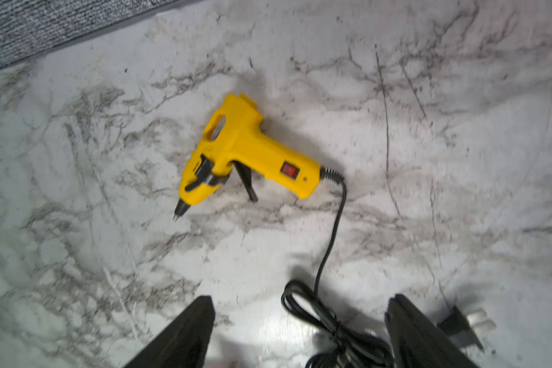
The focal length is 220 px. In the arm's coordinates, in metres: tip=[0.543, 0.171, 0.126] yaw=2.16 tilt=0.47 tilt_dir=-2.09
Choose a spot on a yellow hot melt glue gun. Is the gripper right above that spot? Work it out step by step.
Yellow hot melt glue gun: pixel (241, 148)
Where the gripper would land: (328, 241)
Error right in the picture ≈ -0.073 m
Error up in the picture ≈ 0.079 m
Picture right, in the arm's axes = (cos(yaw), sin(yaw)) = (cos(2.16), sin(2.16)) = (-0.556, 0.831)
Picture up, in the arm's axes = (-sin(yaw), cos(yaw)) = (-0.831, -0.556)
Move = error right * picture right + error up * picture up = -0.073 * (-0.556, 0.831) + 0.079 * (-0.831, -0.556) = (-0.025, -0.105) m
New position = tip + move = (0.543, 0.171) + (-0.025, -0.105) = (0.518, 0.066) m
Length of the move = sqrt((-0.025)^2 + (-0.105)^2) = 0.108 m
Lined up (within 0.02 m)? 0.108 >= 0.02, so no
